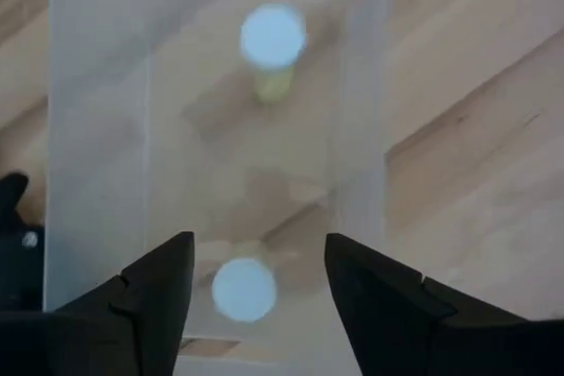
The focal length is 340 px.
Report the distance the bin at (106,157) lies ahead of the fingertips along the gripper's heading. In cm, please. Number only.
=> 12.0
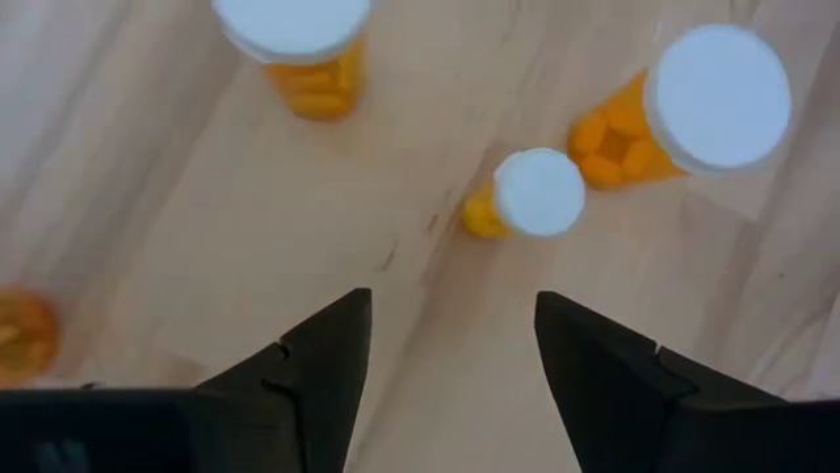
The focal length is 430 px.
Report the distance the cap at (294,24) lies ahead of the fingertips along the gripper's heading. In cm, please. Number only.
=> 3.2
